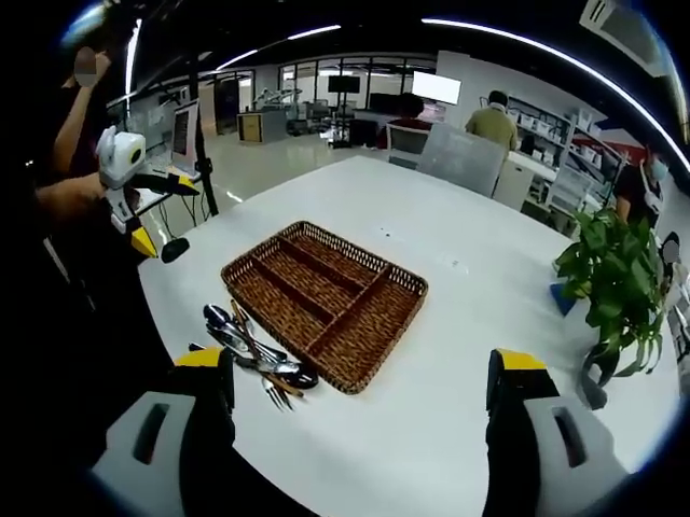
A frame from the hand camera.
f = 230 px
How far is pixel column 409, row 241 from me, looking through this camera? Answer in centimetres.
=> About 61.1 cm.
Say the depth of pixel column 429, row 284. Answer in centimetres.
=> Looks like 48.9 cm.
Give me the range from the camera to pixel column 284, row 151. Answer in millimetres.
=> The depth is 3933 mm.
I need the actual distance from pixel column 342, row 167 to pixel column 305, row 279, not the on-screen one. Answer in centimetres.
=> Roughly 72.8 cm.
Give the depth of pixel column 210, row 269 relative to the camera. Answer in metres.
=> Roughly 0.472 m from the viewpoint.
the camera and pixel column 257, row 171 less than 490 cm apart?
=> yes
